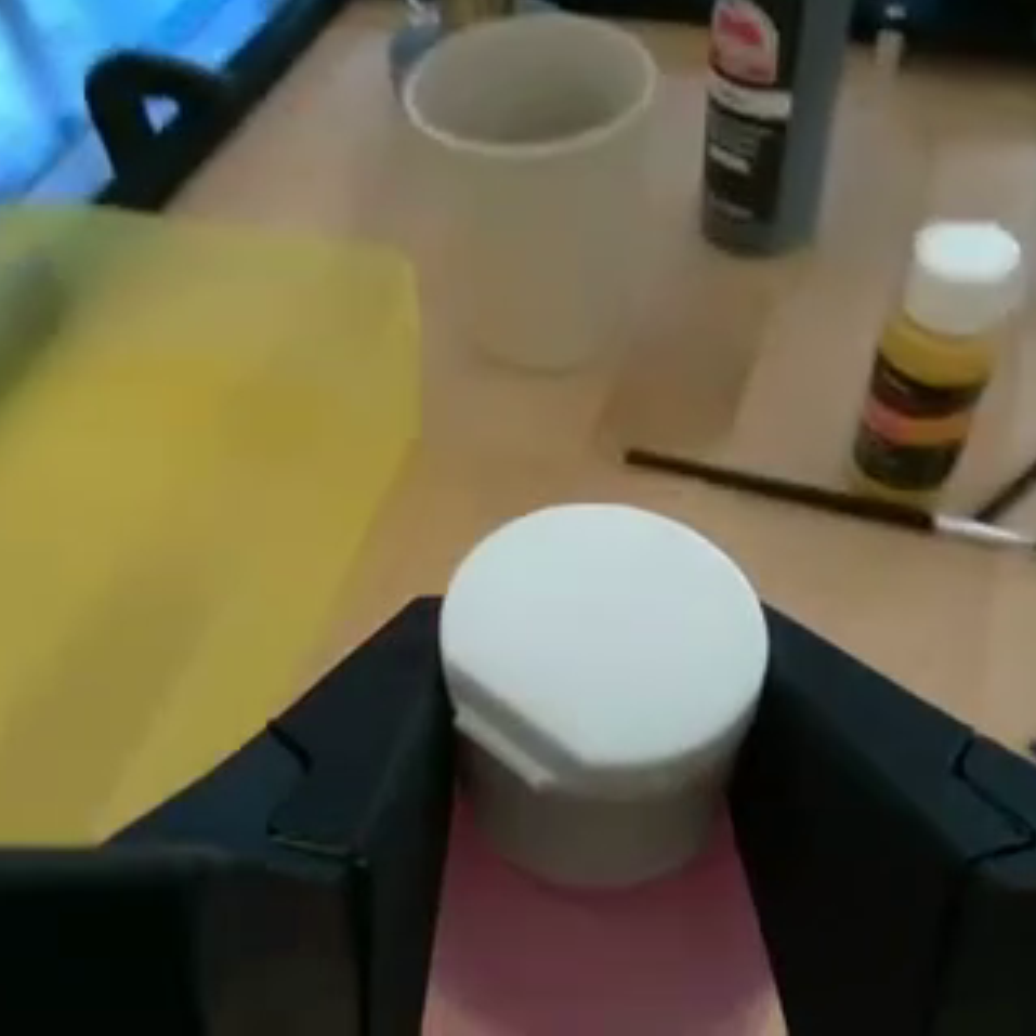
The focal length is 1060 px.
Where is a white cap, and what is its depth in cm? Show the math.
Pixel: (962, 303)
Edges: (962, 222), (962, 336)
Apparent size = 336 - 222 = 114 px
Physical size ≈ 3.2 cm
Distance from the camera = focal length × physical size / apparent size = 1060 × 3.2 / 114 = 29.8 cm
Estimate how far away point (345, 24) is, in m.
0.611
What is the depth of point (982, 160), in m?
0.472
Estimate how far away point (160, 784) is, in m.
0.312
